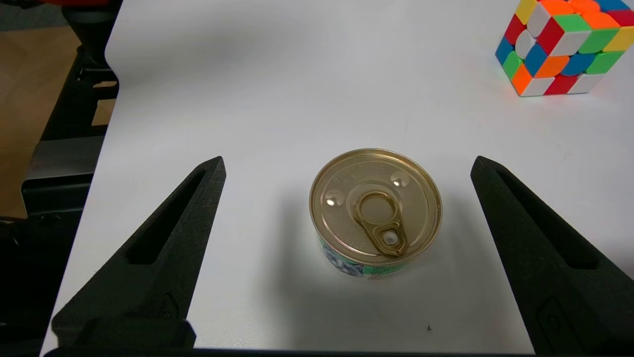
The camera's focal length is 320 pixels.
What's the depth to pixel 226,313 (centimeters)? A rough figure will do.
17 cm

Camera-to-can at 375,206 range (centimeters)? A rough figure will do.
16 cm

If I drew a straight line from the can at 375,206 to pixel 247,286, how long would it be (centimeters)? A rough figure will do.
9 cm

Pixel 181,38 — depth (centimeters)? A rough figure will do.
31 cm

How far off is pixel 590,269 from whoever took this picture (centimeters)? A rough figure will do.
8 cm

